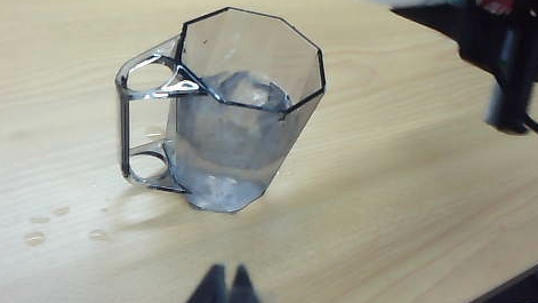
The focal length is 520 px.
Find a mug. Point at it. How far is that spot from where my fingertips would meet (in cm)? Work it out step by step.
Where the fingertips would meet: pixel (228, 286), depth: about 9.5 cm
Mug: pixel (245, 87), depth: about 32.7 cm
Ahead = object depth - fingertip depth = 32.7 - 9.5 = 23.2 cm
Right of the fingertips: about -1.2 cm
Down from the fingertips: about -3.2 cm
Distance = sqrt(ahead^2 + right^2 + down^2) = sqrt(23.2^2 + (-1.2)^2 + (-3.2)^2) = 23.5 cm
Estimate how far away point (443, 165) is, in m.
0.408
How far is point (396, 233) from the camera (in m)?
0.347
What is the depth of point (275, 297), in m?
0.292
